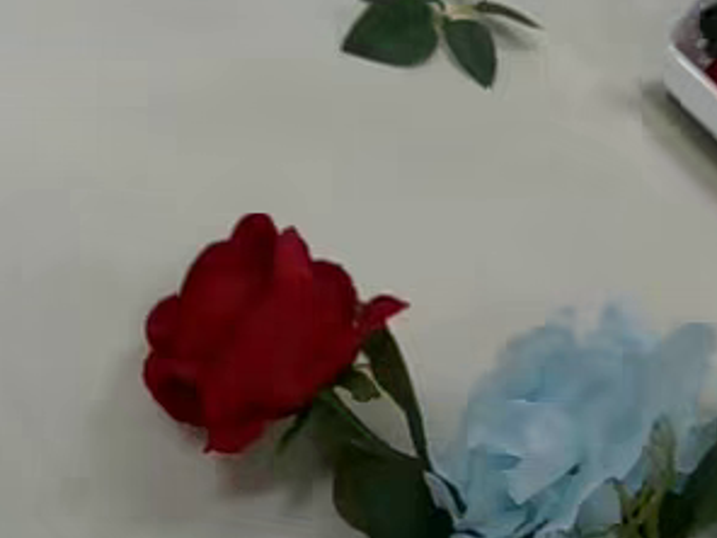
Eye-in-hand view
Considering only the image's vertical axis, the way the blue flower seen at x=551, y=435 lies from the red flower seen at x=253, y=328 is down.
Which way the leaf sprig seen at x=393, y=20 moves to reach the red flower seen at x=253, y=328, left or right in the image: left.
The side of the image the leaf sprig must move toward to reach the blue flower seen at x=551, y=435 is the right.
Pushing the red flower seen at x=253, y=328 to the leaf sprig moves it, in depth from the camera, farther
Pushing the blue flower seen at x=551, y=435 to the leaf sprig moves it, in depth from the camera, farther
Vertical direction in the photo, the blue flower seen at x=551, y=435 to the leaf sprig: up.
